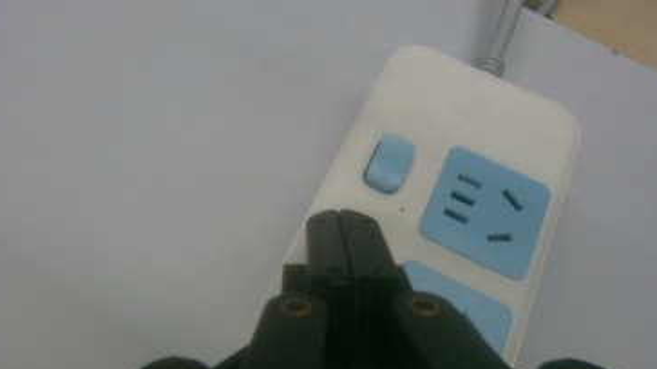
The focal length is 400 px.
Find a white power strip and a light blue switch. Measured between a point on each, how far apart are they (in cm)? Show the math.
White power strip: at (451, 167), depth ~ 12.8 cm
Light blue switch: at (384, 174), depth ~ 12.5 cm
Offset in the image plane ~ 2.3 cm
Depth offset = 12.8 - 12.5 = 0.3 cm
Straight-line distance = sqrt(offset in the image plane**2 + depth offset**2) = sqrt(2.3**2 + 0.3**2) = 2.3 cm
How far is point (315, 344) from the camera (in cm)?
6.1
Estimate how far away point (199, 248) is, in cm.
14.6
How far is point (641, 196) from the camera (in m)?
0.164
